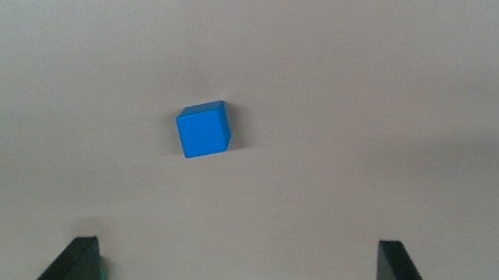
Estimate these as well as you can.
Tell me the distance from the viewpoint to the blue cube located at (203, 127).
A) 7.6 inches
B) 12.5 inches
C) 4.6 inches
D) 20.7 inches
D) 20.7 inches

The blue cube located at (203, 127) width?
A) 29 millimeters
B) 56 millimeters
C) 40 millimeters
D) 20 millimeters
B) 56 millimeters

